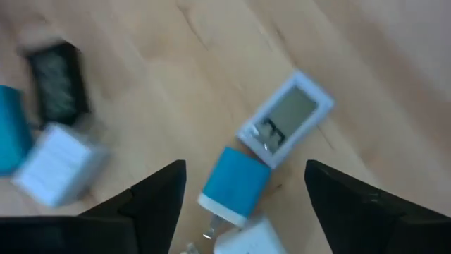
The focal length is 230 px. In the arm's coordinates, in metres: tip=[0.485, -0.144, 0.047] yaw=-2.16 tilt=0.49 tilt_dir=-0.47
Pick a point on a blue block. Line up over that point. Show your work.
Blue block: at (235, 185)
Spot straight below the gripper: (247, 167)
Error right in the image ≈ -0.007 m
Error up in the image ≈ -0.011 m
Image right, in the arm's axes = (cos(yaw), sin(yaw)) = (cos(-2.16), sin(-2.16)) = (-0.556, -0.831)
Image up, in the arm's axes = (-sin(yaw), cos(yaw)) = (0.831, -0.556)
Move = error right × image right + error up × image up = -0.007 × (-0.556, -0.831) + (-0.011) × (0.831, -0.556) = (-0.005, 0.012) m
New position = tip + move = (0.485, -0.144) + (-0.005, 0.012) = (0.480, -0.132) m
Distance to move = √((-0.005)² + 0.012²) = 0.013 m
Already lined up (within 0.02 m)? 0.013 < 0.02, so yes
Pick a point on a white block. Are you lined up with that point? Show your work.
White block: at (60, 166)
Spot straight below the gripper: (247, 167)
Error right in the image ≈ -0.123 m
Error up in the image ≈ -0.001 m
Image right, in the arm's axes = (cos(yaw), sin(yaw)) = (cos(-2.16), sin(-2.16)) = (-0.556, -0.831)
Image up, in the arm's axes = (-sin(yaw), cos(yaw)) = (0.831, -0.556)
Move = error right × image right + error up × image up = -0.123 × (-0.556, -0.831) + (-0.001) × (0.831, -0.556) = (0.068, 0.103) m
New position = tip + move = (0.485, -0.144) + (0.068, 0.103) = (0.553, -0.041) m
Distance to move = √(0.068² + 0.103²) = 0.123 m
Lined up (within 0.02 m)? 0.123 ≥ 0.02, so no
